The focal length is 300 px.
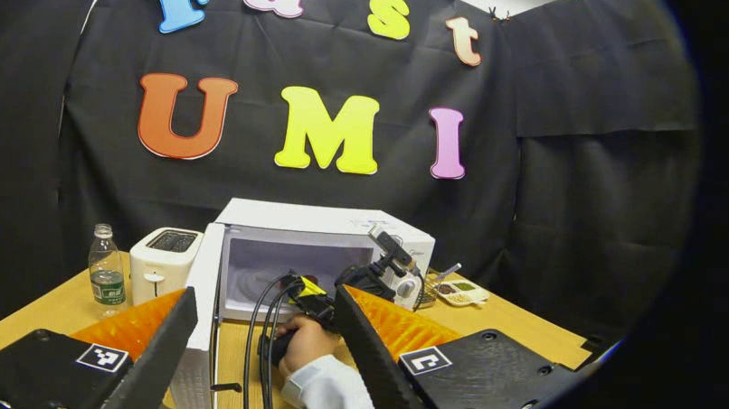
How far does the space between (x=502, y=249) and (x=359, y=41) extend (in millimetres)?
1121

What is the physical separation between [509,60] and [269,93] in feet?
3.735

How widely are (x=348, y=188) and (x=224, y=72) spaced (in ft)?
1.861

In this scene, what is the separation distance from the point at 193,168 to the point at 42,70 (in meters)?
0.579

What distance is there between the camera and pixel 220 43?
678 millimetres

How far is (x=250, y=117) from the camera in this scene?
29.96 inches

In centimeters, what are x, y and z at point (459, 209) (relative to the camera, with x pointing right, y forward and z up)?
(37.0, 107.3, -3.3)

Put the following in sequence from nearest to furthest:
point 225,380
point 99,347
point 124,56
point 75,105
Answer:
point 99,347 → point 225,380 → point 75,105 → point 124,56

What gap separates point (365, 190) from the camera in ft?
3.072

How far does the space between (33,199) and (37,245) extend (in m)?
0.160

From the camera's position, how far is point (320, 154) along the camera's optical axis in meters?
0.869

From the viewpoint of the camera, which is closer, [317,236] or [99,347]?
[99,347]

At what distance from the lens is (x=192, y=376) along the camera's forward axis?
132mm

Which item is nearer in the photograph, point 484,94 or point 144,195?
point 144,195

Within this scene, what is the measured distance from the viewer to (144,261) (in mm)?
357

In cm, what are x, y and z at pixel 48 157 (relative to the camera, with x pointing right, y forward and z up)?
(-82.3, 40.8, 10.7)

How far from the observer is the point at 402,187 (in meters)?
0.970

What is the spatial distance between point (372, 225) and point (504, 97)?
3.230 feet

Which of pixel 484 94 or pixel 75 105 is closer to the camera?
pixel 75 105

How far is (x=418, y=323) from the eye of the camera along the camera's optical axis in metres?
0.121

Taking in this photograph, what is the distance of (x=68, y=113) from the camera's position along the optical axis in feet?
1.454

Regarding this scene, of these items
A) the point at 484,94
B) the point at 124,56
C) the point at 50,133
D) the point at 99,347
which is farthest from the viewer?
the point at 484,94

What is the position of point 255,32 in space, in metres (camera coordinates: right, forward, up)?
(-0.312, 0.718, 0.626)
